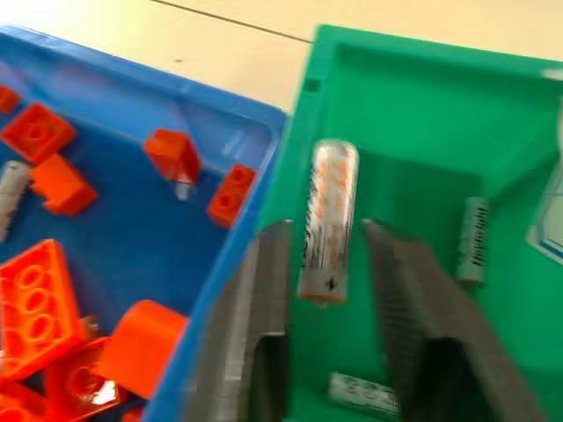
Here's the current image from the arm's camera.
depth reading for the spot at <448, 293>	65 millimetres
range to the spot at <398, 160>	195 millimetres
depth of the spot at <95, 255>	193 millimetres
